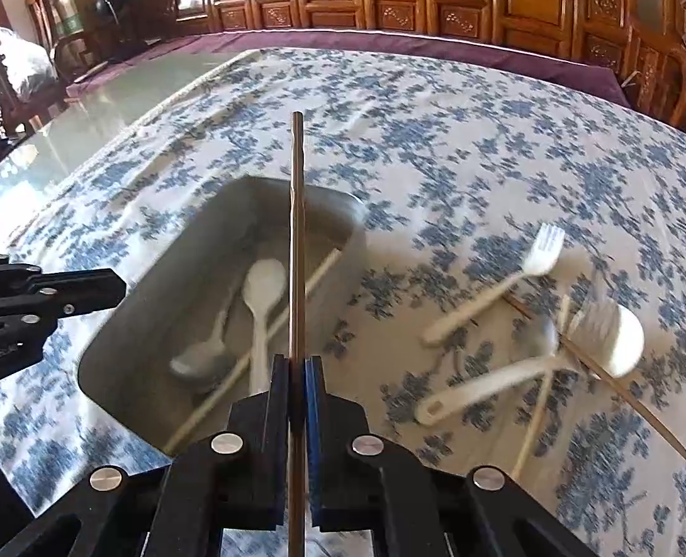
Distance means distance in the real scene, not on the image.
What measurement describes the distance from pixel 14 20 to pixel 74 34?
1.794ft

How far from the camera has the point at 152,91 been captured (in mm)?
639

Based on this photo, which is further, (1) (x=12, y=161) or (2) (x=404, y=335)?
(1) (x=12, y=161)

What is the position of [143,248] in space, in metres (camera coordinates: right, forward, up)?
(-0.190, 0.336, 0.029)

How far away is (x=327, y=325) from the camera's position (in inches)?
10.00

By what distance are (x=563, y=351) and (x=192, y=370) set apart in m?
0.26

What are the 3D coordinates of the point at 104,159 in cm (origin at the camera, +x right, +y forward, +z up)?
(-34.6, 47.2, 17.7)

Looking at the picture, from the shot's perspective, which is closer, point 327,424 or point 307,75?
point 327,424

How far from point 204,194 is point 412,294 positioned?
0.24m

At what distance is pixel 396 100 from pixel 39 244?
19.70 inches

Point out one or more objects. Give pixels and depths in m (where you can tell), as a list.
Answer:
- pale chopstick (233, 374): 0.246 m
- flowered table (488, 164): 0.383 m
- dark brown chopstick (297, 202)
- white fork (500, 290): 0.270 m
- white ladle spoon (538, 365): 0.214 m
- metal spoon (198, 360): 0.253 m

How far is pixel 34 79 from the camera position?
3.967ft

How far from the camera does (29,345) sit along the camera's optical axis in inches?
4.28

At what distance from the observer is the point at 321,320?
9.49 inches

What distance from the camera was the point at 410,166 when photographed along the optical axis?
385mm

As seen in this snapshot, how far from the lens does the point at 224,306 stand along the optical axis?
28.4 centimetres

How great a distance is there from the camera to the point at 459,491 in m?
0.07

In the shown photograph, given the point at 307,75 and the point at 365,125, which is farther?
the point at 307,75
